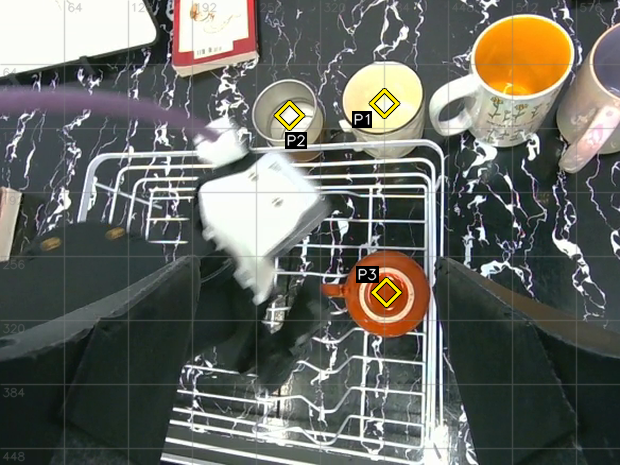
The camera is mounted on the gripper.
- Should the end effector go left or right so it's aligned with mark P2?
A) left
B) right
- A)
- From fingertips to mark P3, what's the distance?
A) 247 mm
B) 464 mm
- A)
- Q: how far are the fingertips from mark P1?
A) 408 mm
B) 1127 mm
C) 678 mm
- A)
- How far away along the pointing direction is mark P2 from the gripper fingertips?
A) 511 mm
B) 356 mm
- B)
